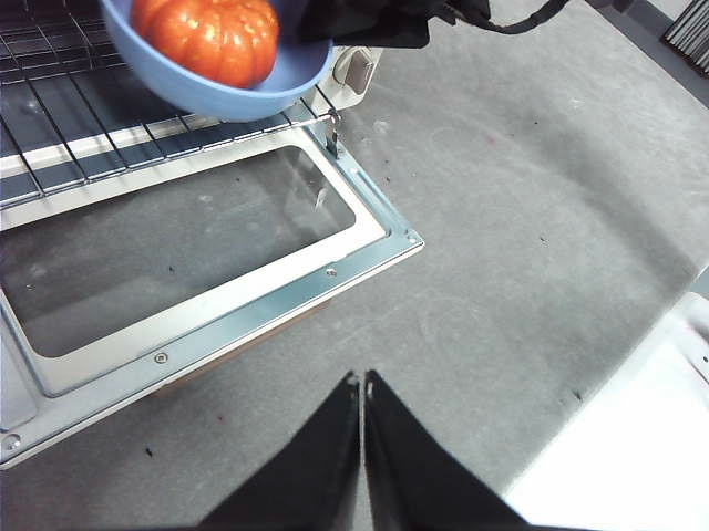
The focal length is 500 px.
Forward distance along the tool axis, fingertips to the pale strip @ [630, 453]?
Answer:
Around 22.0 centimeters forward.
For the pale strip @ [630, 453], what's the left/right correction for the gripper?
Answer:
My estimate is 21.2 centimeters to the right.
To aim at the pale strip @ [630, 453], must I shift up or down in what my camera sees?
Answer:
Should be down.
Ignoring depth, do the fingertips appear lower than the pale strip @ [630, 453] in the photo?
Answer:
No.
